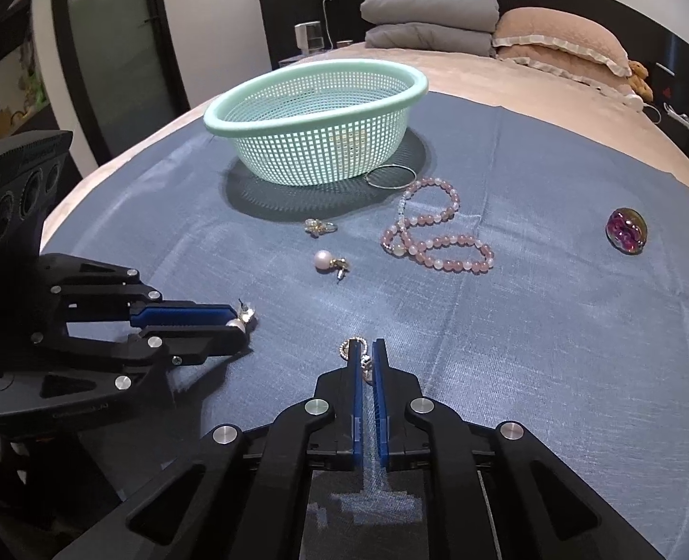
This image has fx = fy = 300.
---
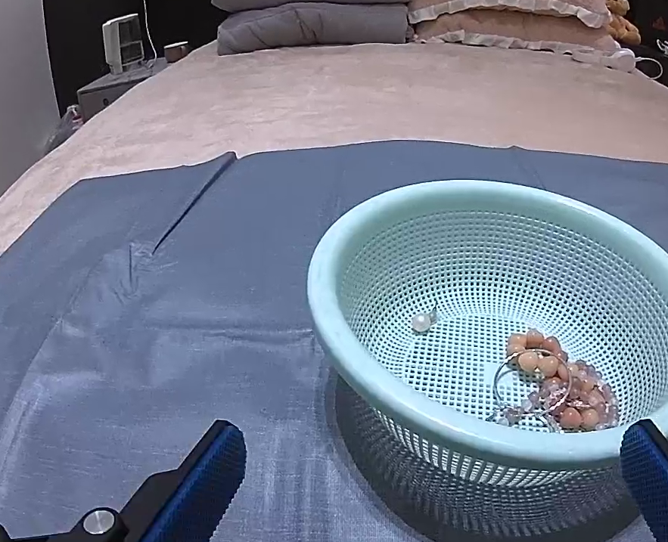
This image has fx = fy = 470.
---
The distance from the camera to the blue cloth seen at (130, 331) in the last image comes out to 12.3in.
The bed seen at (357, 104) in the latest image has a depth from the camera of 27.6in.
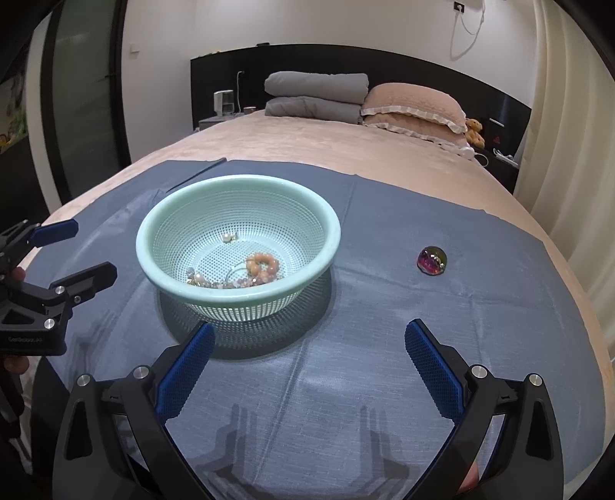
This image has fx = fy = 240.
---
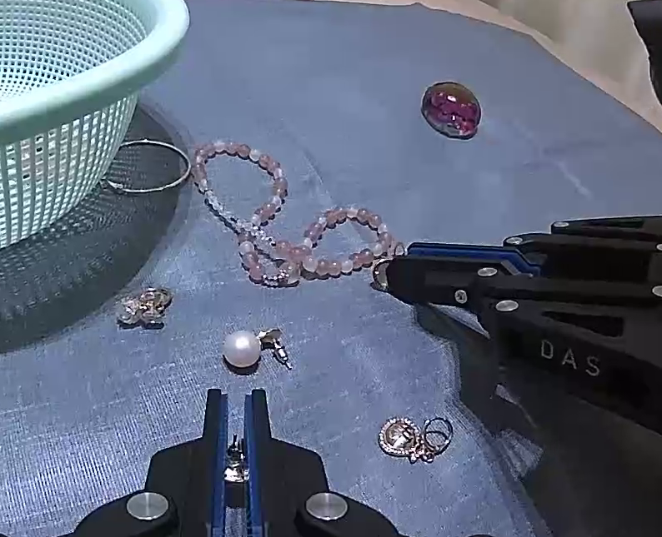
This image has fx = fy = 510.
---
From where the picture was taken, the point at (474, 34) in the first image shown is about 32.5in away.
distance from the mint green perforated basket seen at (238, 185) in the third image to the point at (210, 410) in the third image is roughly 10.3in
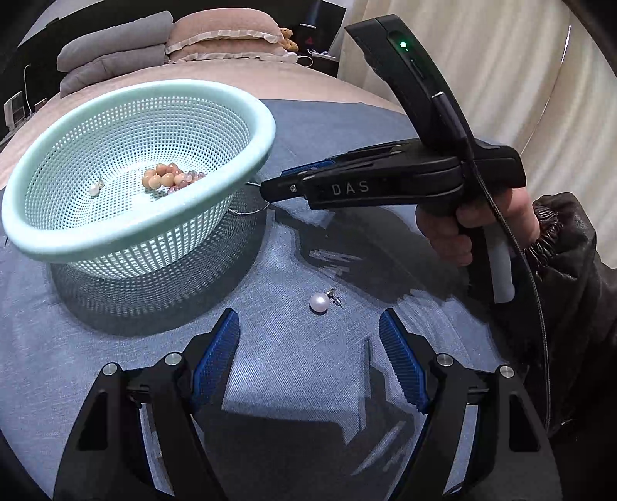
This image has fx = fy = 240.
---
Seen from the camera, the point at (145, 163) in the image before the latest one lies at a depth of 8.8in.
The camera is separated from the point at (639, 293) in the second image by 9.0in.
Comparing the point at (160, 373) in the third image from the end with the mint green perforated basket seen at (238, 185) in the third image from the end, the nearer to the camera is the point at (160, 373) in the third image from the end.
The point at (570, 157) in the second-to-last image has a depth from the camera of 14.6in.
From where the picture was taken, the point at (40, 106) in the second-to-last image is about 4.3in away.
